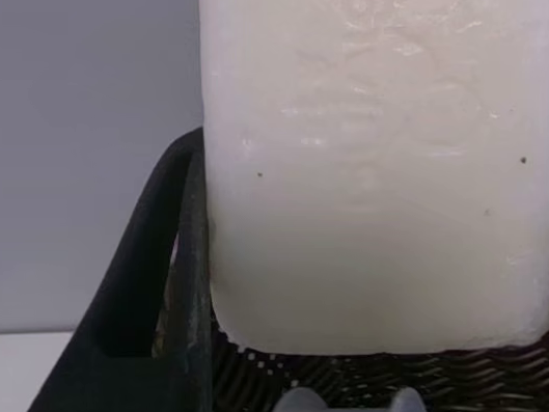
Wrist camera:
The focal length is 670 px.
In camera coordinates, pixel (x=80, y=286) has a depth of 34.7 centimeters.
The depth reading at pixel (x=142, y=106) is 23.7 centimeters.
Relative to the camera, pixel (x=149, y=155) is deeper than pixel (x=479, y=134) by 16.6 centimeters.
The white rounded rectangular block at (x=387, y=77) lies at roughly 9.2 centimeters from the camera.
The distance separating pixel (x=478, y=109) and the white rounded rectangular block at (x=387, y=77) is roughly 1.4 centimeters.
